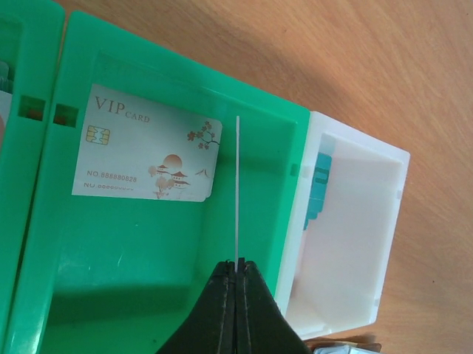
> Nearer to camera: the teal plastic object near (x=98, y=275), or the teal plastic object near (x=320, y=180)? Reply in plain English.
Going with the teal plastic object near (x=98, y=275).
